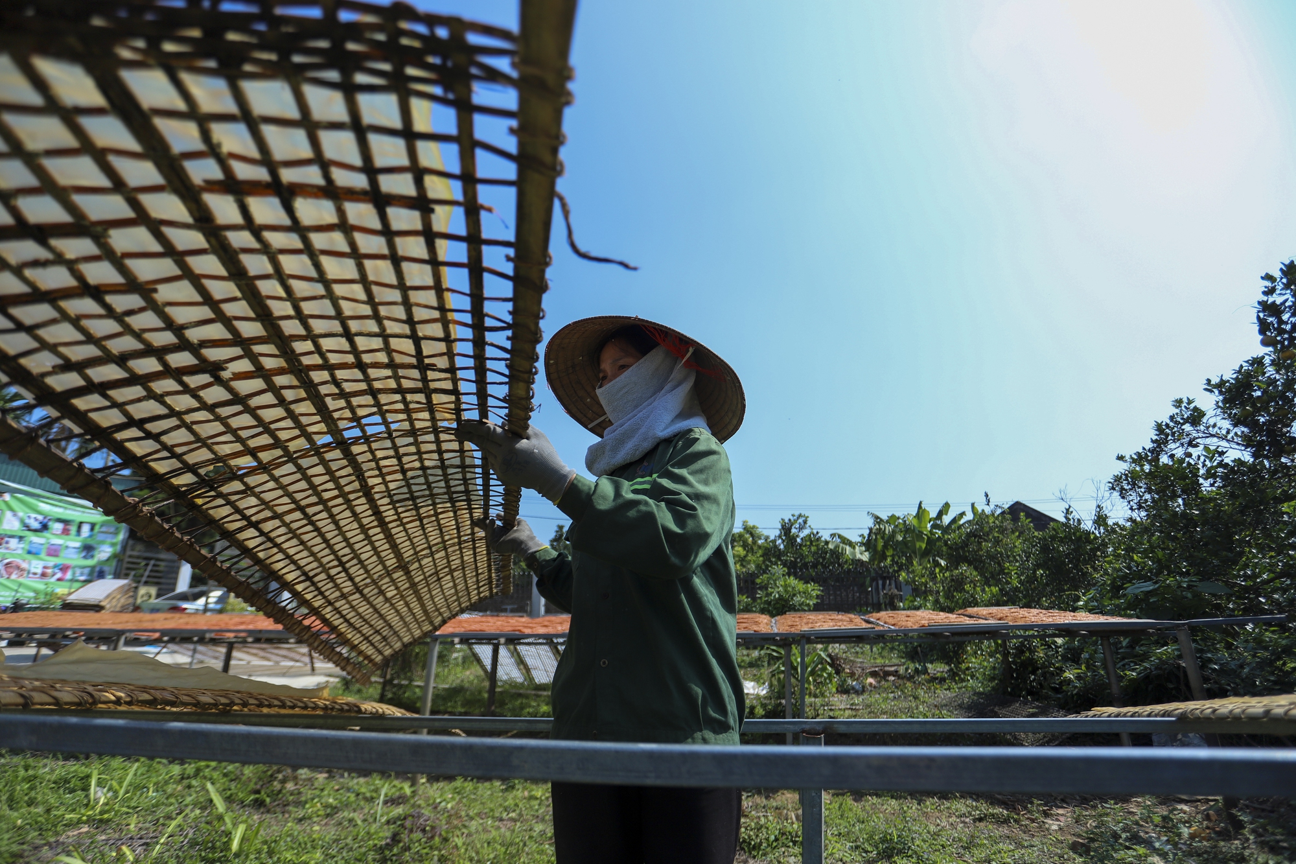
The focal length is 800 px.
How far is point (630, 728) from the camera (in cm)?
129.0
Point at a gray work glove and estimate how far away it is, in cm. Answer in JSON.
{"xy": [518, 457], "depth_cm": 137.9}
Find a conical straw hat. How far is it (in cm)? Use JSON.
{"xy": [583, 375], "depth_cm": 188.9}
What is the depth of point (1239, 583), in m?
4.518
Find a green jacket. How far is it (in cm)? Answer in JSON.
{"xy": [649, 599], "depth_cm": 137.6}
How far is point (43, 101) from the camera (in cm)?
87.0
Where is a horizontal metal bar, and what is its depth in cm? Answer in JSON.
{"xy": [1007, 627], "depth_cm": 431.3}
